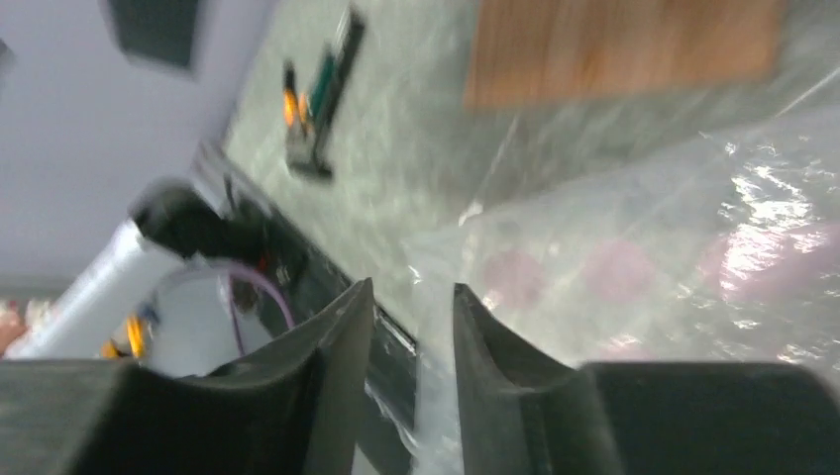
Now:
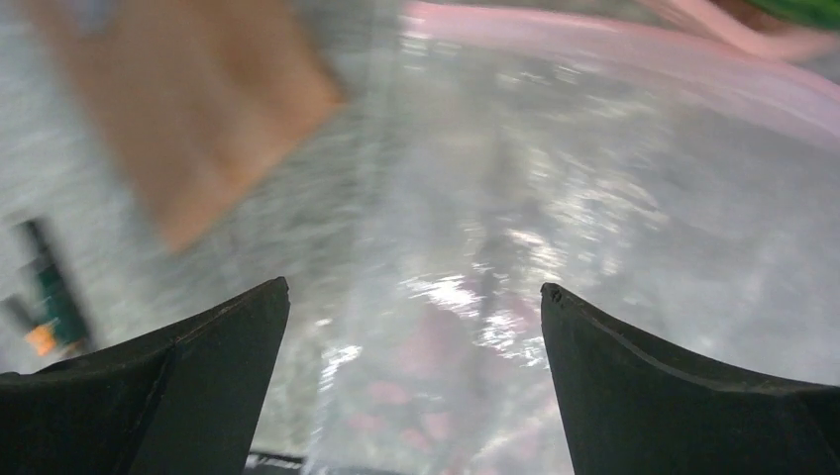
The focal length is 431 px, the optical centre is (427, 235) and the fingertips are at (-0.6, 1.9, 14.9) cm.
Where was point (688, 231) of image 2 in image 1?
out of view
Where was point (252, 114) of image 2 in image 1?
[668, 35]
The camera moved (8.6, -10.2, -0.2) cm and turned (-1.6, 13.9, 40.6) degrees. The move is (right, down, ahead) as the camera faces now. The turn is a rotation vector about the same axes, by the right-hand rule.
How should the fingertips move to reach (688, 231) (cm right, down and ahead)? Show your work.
In image 1: out of view, so can't triangulate
Depth by eye ≈ 22.1 cm
Right of the camera = (x - centre x) * depth / focal length = (688 - 427) * 22.1 / 431 = 13.4 cm
Down from the camera = (y - centre y) * depth / focal length = (231 - 235) * 22.1 / 431 = -0.2 cm
From the fingertips = (right, down, depth) - fingertips = (13.4, -0.2, 22.1) - (-0.6, 1.9, 14.9) = (14.0, -2.1, 7.2) cm
Between the fingers? no
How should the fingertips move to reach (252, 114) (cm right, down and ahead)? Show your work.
In image 1: (668, 35)
Lens distortion: small
Without the rotation = (668, 35) rotated by (1.6, -13.9, -40.6) degrees = (378, -38)
Disparity in y = -38 - 114 = -152 px
Pixels from centre = -38 - 235 = -273 px
Depth = (focal length * move down - pixels from centre * move ahead) / disparity = (431 * (-10.2) - (-273) * (-0.2)) / (-152) = (-4396.2 - 54.6) / (-152) = -4450.8 / (-152) = 29.3 cm
Right of the camera = (x - centre x) * depth / focal length = (252 - 427) * 29.3 / 431 = -11.9 cm
Down from the camera = (y - centre y) * depth / focal length = (114 - 235) * 29.3 / 431 = -8.2 cm
From the fingertips = (right, down, depth) - fingertips = (-11.9, -8.2, 29.3) - (-0.6, 1.9, 14.9) = (-11.3, -10.1, 14.4) cm
Between the fingers? no
